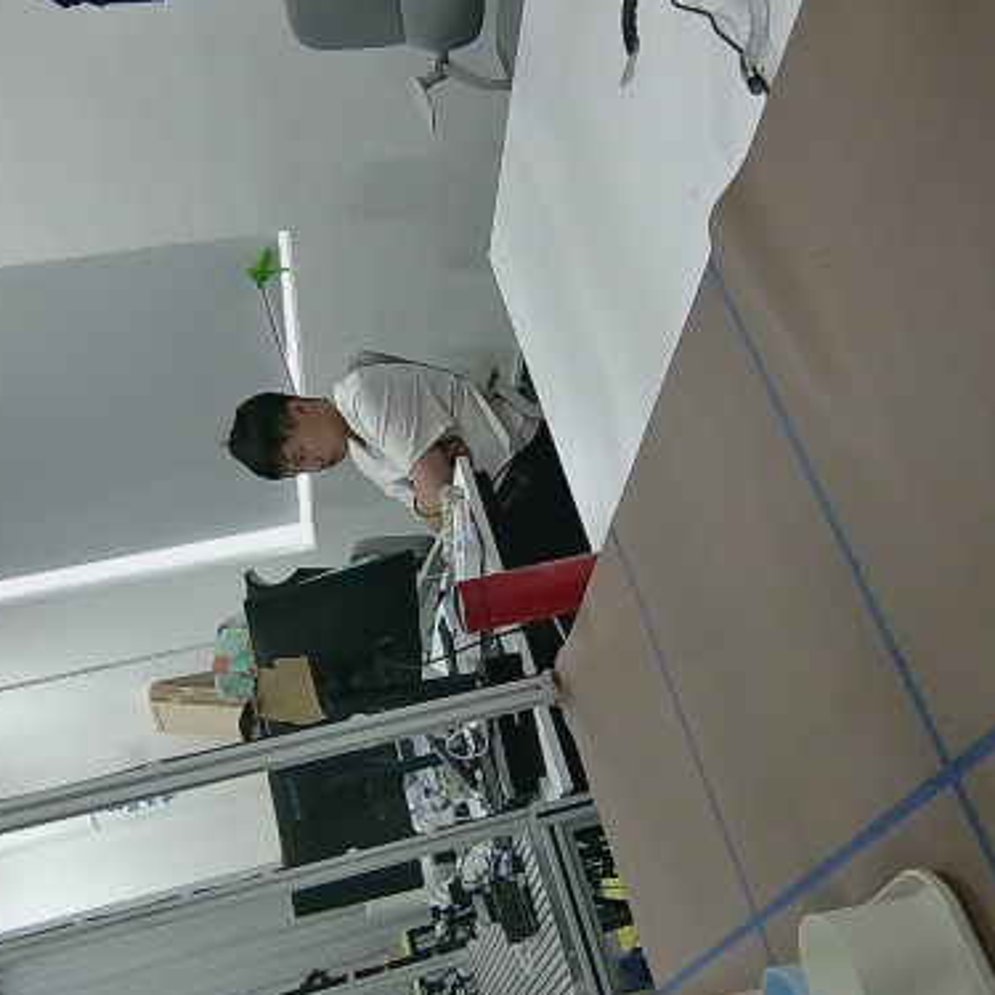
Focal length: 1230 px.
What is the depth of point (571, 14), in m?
1.35
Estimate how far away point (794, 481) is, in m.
0.83
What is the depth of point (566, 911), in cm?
198.5
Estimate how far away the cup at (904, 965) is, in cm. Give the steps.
Real size ~ 9.8 cm
Endpoints: (807, 987), (965, 952)
Size in pixels = sqrt((965 - 807)**2 + (987 - 952)**2) = 162 px
Distance from the camera = focal length * real size / size in pixels = 1230 * 9.8 / 162 = 74.4 cm
